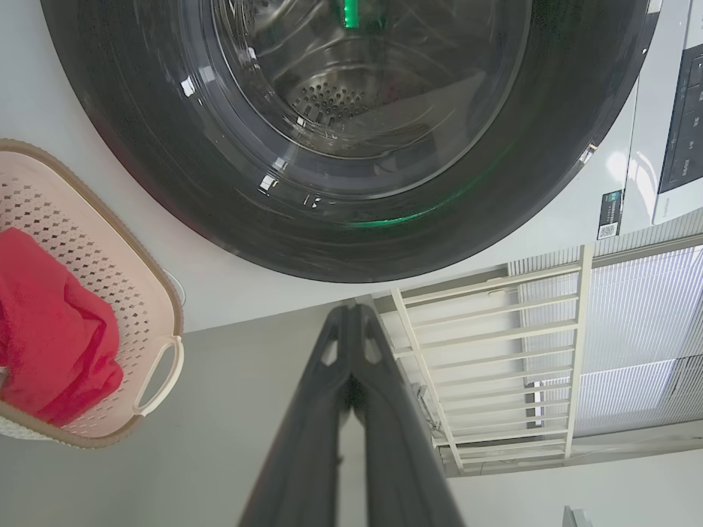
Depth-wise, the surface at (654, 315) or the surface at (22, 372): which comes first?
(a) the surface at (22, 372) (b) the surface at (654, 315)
(a) the surface at (22, 372)
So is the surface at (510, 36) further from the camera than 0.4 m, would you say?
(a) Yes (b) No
(b) No
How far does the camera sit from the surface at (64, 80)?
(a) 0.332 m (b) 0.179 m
(a) 0.332 m
